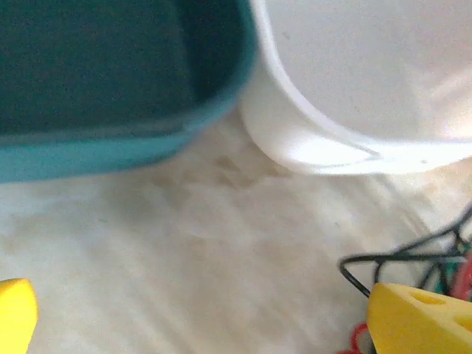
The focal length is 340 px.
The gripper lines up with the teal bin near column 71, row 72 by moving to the left.
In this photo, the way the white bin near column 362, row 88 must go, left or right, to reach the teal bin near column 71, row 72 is left.
